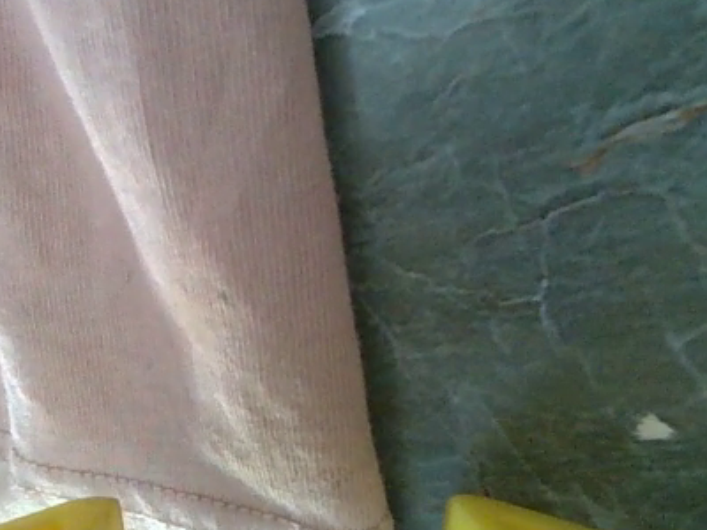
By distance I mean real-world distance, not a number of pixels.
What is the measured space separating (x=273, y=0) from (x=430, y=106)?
19 millimetres

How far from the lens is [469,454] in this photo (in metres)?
0.091

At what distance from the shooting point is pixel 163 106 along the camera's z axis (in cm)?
7.3

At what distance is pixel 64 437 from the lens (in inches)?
4.19

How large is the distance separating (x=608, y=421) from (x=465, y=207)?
30 millimetres

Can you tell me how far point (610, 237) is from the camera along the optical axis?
0.072 m

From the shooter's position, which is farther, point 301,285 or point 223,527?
point 223,527

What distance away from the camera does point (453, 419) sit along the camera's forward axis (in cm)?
9.0

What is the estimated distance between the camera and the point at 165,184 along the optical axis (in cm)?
7.6

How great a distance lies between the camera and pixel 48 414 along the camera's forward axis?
0.105 m

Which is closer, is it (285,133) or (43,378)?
(285,133)

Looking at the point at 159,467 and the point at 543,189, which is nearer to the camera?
the point at 543,189

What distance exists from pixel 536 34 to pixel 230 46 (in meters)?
0.030

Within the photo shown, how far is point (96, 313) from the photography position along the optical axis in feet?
0.309

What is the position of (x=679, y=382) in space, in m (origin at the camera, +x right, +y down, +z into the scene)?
(0.034, 0.012, 0.076)

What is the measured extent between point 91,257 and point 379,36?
4.8 centimetres

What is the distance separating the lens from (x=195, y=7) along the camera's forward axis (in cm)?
6.9

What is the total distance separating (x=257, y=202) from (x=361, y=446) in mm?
36

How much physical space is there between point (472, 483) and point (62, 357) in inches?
2.41

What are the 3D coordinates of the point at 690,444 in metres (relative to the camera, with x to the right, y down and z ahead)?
(0.036, 0.020, 0.079)

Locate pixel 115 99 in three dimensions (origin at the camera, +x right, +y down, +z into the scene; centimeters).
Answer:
(-2.6, -1.8, 7.3)
